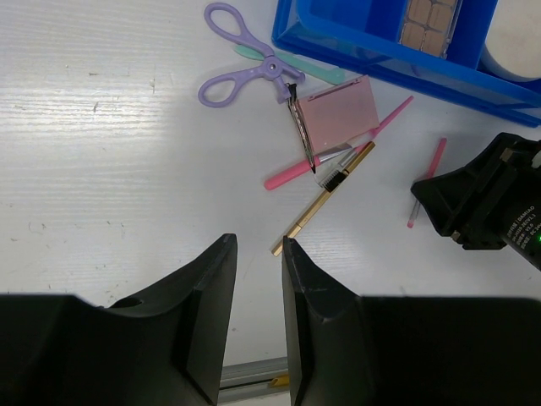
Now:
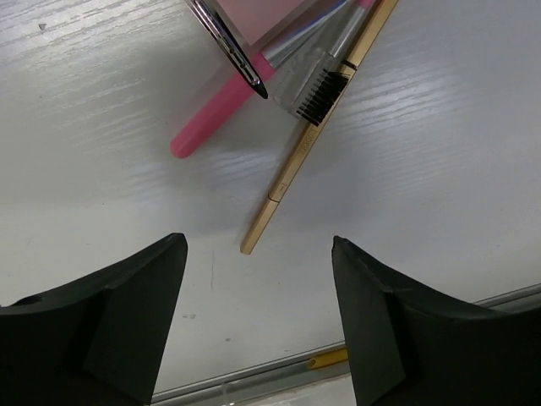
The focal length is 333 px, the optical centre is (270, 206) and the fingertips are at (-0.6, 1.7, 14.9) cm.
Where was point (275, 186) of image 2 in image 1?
[302, 218]
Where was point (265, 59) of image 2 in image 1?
[318, 158]
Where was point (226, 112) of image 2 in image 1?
[297, 174]
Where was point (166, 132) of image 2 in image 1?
[265, 176]
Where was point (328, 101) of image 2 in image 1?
[336, 182]
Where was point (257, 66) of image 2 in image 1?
[315, 160]
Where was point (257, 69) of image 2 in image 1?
[314, 161]
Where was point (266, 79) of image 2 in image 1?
[316, 166]
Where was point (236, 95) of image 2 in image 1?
[302, 168]
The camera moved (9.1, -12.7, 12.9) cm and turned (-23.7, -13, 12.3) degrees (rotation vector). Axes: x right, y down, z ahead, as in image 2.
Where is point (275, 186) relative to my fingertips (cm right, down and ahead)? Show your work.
Same point in image 1: (302, 218)
Lens distortion: small
With the camera's turn undone = (302, 218) rotated by (23.7, 13, -12.3) degrees = (374, 54)
Parallax in y = 54 − 186 = -132 px
Pixels from centre = 54 − 206 = -152 px
Depth = (focal length × move down − pixels from centre × move ahead) ÷ parallax = (333 × (-12.7) − (-152) × 12.9) ÷ (-132) = (-4229.1 − (-1960.8)) ÷ (-132) = -2268.3 ÷ (-132) = 17.2 cm
Right of the camera = (x − centre x) × depth ÷ focal length = (275 − 270) × 17.2 ÷ 333 = 0.3 cm
Down from the camera = (y − centre y) × depth ÷ focal length = (186 − 206) × 17.2 ÷ 333 = -1.0 cm
From the fingertips = (right, down, depth) − fingertips = (0.3, -1.0, 17.2) − (-0.6, 1.7, 14.9) = (0.9, -2.7, 2.3) cm
Between the fingers? no
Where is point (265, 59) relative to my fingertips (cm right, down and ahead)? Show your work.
Same point in image 1: (318, 158)
Lens distortion: small
With the camera's turn undone = (318, 158) rotated by (23.7, 13, -12.3) degrees = (384, -32)
Parallax in x = 384 − 265 = 119 px
Pixels from centre = 384 − 270 = 114 px
Depth = (focal length × move right − pixels from centre × move ahead) ÷ parallax = (333 × 9.1 − 114 × 12.9) ÷ 119 = (3030.3 − 1470.6) ÷ 119 = 1559.7 ÷ 119 = 13.1 cm
Right of the camera = (x − centre x) × depth ÷ focal length = (265 − 270) × 13.1 ÷ 333 = -0.2 cm
Down from the camera = (y − centre y) × depth ÷ focal length = (59 − 206) × 13.1 ÷ 333 = -5.8 cm
From the fingertips = (right, down, depth) − fingertips = (-0.2, -5.8, 13.1) − (-0.6, 1.7, 14.9) = (0.4, -7.5, -1.8) cm
Between the fingers? no
